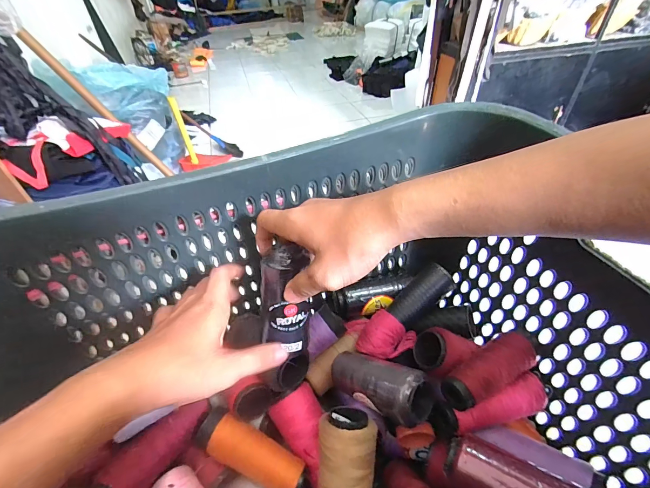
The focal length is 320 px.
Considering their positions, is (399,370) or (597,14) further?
(597,14)

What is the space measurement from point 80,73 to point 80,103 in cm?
14.7

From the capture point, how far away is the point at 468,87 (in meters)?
1.196

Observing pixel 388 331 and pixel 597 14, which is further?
pixel 597 14

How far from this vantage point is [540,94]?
1.337 m

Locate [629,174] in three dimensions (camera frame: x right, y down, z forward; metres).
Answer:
(0.140, -0.032, 0.148)

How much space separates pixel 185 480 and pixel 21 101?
3.839ft

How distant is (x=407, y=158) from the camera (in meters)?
0.353

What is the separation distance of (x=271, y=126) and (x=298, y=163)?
230.6cm

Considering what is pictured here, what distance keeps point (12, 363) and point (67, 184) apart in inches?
36.78

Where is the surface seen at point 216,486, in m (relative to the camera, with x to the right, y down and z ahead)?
(-0.106, 0.236, 0.315)

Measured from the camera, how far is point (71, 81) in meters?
1.253

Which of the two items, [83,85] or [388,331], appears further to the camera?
[83,85]

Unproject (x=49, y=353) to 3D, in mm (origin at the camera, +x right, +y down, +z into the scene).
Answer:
(-264, 106, 310)

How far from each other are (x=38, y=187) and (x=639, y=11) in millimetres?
2104

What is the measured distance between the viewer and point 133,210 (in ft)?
0.908

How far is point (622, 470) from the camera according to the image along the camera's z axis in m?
0.276

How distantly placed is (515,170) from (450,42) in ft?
4.539

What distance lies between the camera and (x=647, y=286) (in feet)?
0.789

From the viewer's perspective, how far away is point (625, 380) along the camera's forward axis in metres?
0.267

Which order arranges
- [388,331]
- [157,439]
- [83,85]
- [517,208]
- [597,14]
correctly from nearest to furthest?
[517,208]
[157,439]
[388,331]
[597,14]
[83,85]

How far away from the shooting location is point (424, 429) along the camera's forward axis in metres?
0.323

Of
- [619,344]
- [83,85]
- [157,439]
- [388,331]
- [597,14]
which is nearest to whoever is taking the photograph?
[619,344]
